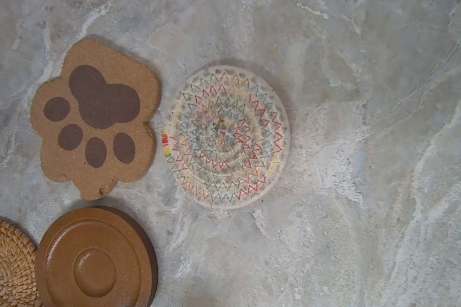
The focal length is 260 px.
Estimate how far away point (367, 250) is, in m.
0.208
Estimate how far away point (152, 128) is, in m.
0.228
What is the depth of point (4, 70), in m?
0.241
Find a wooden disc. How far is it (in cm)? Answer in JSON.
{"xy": [96, 257], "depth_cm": 23.2}
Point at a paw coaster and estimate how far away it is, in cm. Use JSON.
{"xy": [93, 107], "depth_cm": 22.6}
